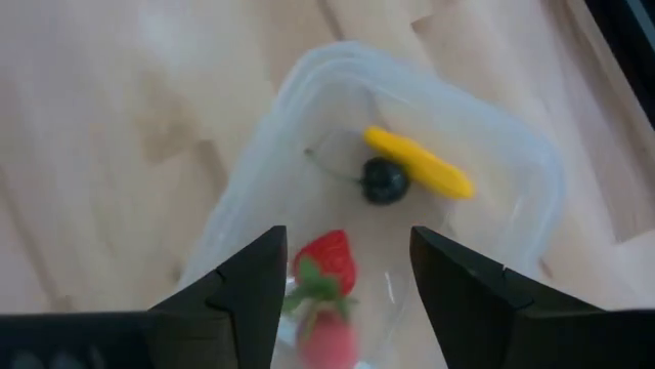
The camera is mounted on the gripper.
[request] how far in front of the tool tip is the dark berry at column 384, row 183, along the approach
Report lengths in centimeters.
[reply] 5.7cm
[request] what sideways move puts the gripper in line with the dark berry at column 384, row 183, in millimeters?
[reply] 18mm right
